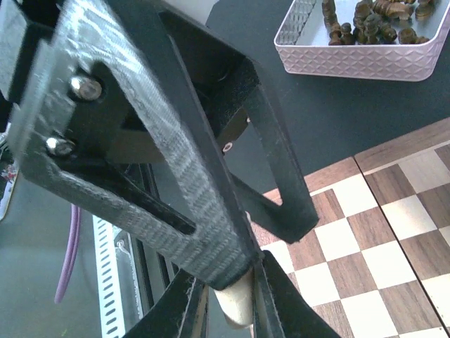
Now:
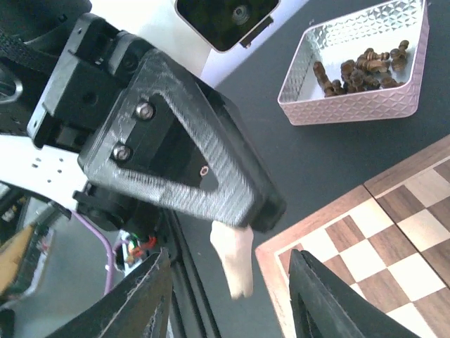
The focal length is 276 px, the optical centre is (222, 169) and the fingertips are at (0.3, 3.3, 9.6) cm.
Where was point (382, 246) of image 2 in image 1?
[360, 228]
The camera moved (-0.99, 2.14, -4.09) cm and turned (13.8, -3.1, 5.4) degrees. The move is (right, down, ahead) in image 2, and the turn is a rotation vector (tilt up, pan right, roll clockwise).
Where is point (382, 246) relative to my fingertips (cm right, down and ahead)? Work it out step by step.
Same point in image 1: (360, 228)
Lens distortion: small
Without the rotation = (360, 228) rotated by (-13.8, 3.1, -5.4) degrees = (401, 290)
Parallax in y = 290 - 246 = 44 px
Pixels from centre = 290 - 169 = 121 px
Depth = (focal length * move down - pixels from centre * move ahead) / parallax = (276 * 2.14 - 121 * (-4.09)) / 44 = (590.64 - (-494.89)) / 44 = 1085.53 / 44 = 24.7 cm
Right of the camera ≈ 14.5 cm
Down from the camera ≈ 6.9 cm
From the fingertips = (right, down, depth) - fingertips = (14.5, 6.9, 24.7) - (0.3, 3.3, 9.6) = (14.2, 3.6, 15.1) cm
If I closed now, would that point be between the fingertips? no
